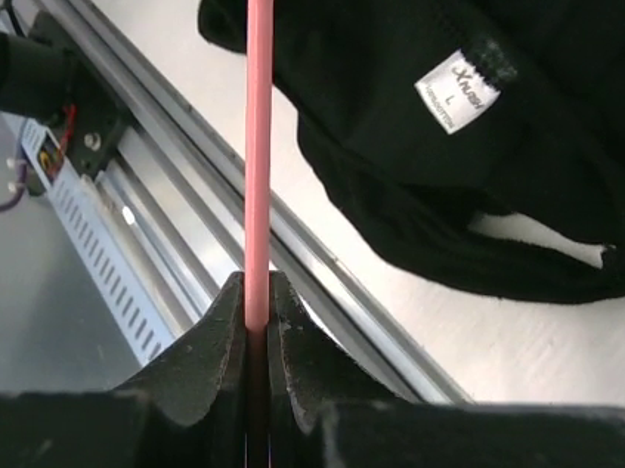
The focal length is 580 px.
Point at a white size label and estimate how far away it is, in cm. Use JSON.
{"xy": [457, 90], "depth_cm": 19.1}
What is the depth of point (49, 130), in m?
0.51
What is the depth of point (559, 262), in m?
0.20
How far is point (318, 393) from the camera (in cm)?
7.5
